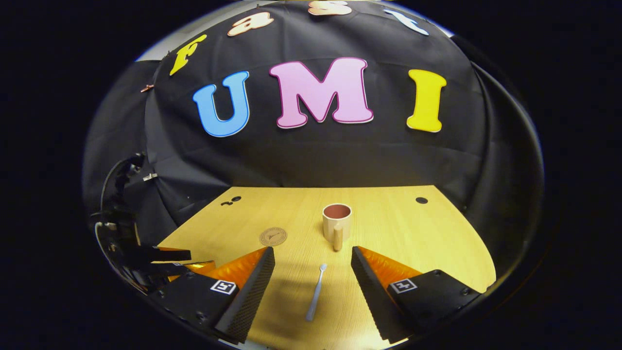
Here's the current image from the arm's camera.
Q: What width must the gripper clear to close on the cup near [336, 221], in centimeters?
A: That'd be about 6.6 centimeters.
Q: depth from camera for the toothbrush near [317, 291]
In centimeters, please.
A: 24.7 centimeters from the camera.
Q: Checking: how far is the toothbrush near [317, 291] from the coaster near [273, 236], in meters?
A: Estimated: 0.243 meters.
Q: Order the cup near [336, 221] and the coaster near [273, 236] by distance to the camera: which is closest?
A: The cup, it seems.
